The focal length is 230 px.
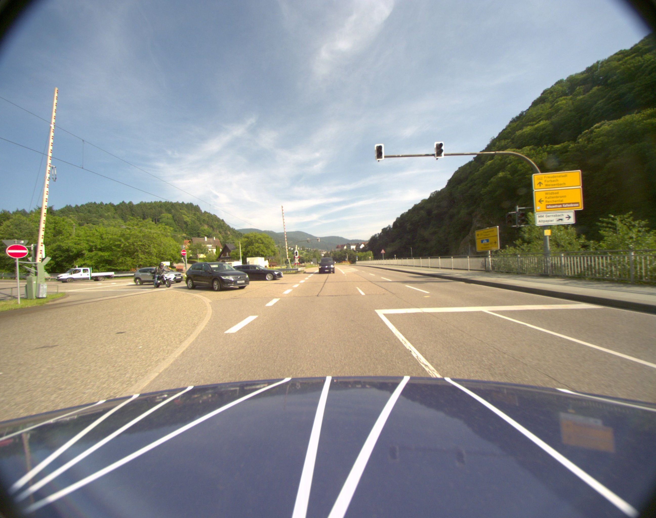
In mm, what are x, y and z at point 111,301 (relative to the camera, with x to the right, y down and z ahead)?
(-10215, 1879, 10822)

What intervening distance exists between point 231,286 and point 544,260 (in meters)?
17.5

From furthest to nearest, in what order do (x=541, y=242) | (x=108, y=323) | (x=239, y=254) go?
(x=239, y=254), (x=541, y=242), (x=108, y=323)

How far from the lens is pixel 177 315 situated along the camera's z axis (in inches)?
296

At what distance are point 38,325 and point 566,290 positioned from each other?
18.0 m

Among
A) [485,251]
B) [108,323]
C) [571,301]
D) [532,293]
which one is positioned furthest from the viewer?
[485,251]

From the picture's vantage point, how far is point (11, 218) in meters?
57.1

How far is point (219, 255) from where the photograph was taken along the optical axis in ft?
262

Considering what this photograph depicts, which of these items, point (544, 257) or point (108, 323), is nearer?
point (108, 323)

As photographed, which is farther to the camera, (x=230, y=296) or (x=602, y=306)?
(x=230, y=296)

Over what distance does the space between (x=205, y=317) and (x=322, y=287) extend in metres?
8.14

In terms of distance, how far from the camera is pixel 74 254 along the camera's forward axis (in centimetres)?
4352

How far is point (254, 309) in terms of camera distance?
830 centimetres

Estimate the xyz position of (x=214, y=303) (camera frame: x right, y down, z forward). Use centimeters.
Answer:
(-481, 176, 966)

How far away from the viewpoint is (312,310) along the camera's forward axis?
774cm

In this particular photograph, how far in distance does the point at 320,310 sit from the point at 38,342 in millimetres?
6741

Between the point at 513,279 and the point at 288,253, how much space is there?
77.4 ft

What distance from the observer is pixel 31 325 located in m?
6.64

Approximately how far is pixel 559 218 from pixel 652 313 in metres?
7.33

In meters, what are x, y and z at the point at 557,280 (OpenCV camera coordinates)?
(10.80, 0.89, 10.88)

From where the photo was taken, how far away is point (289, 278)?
23024 mm

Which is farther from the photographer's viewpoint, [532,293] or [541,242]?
[541,242]

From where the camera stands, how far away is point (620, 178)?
196ft
